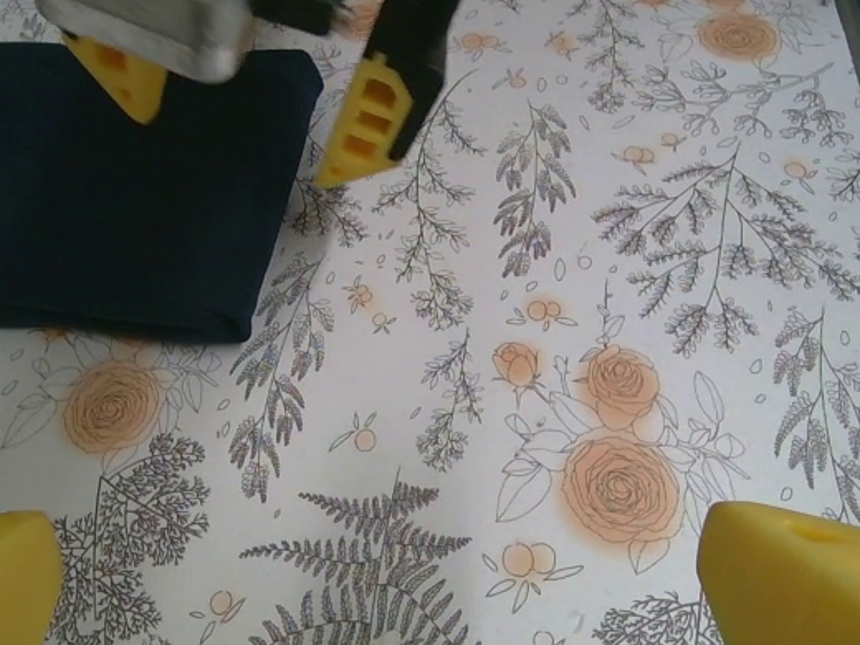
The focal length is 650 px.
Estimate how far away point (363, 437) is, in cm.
23.9
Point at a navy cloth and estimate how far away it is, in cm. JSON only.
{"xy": [0, 197], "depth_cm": 30.7}
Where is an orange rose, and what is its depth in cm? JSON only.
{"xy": [621, 487], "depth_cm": 22.0}
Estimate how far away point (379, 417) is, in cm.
24.3
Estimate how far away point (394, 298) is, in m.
0.271
